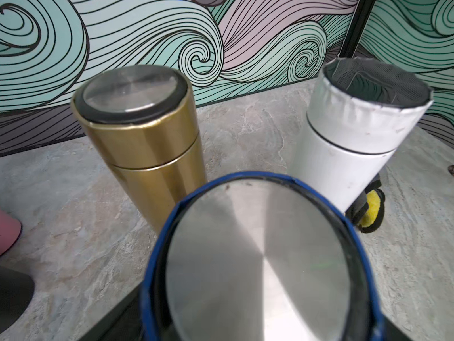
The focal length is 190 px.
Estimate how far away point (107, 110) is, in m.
0.093
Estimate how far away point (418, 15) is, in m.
0.452
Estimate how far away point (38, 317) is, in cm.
22.2
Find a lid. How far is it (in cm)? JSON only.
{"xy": [134, 94], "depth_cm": 10.1}
